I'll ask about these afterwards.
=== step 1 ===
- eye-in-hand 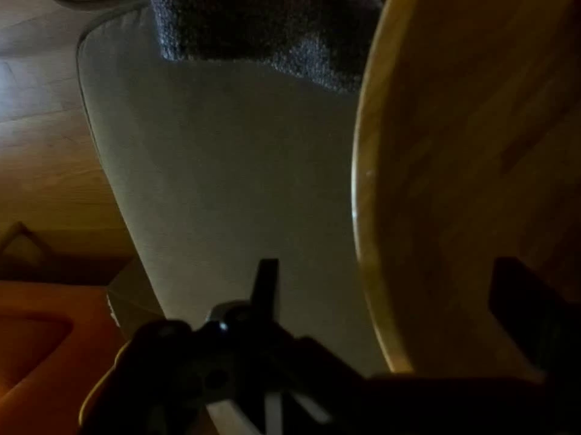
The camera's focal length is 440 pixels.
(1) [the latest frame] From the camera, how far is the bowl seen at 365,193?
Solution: About 13.4 centimeters.
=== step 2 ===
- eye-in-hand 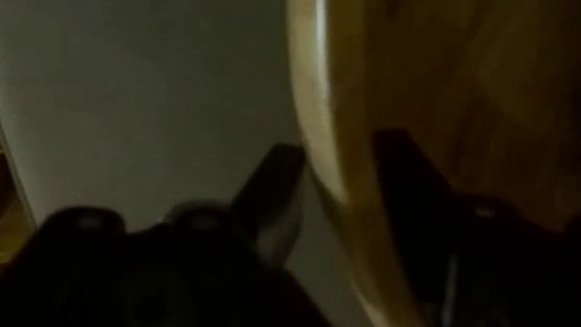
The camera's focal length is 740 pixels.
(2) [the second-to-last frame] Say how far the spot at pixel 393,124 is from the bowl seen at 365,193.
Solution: Close to 2.3 centimeters.
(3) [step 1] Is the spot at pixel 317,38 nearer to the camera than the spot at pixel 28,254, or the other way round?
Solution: The nearer one is the spot at pixel 317,38.
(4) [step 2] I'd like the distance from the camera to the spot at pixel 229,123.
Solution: Depth: 37.6 centimeters.
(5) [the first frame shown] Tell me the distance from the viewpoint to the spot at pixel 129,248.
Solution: It's roughly 106.4 centimeters from the lens.
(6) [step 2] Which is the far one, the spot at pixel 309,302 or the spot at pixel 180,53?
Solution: The more distant is the spot at pixel 180,53.
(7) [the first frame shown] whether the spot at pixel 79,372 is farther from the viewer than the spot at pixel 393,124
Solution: Yes.
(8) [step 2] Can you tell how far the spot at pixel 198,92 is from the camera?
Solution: Somewhere near 37.1 centimeters.
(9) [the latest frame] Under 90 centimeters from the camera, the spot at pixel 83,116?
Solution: Yes.
